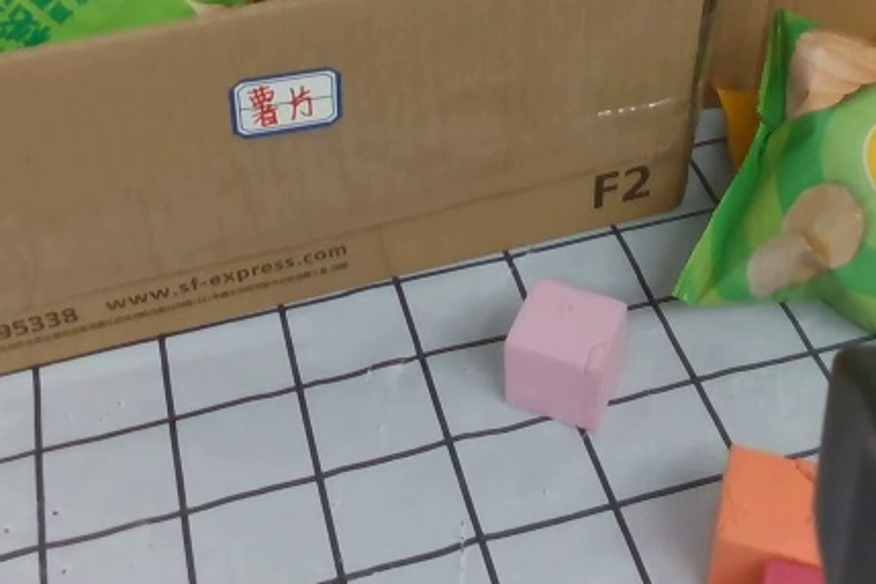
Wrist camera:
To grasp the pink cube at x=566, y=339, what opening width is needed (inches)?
Approximately 1.7 in

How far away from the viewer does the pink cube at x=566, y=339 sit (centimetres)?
Approximately 43.9 cm

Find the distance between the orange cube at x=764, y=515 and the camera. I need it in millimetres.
Approximately 383 mm

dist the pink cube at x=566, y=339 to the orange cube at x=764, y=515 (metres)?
Approximately 0.090 m

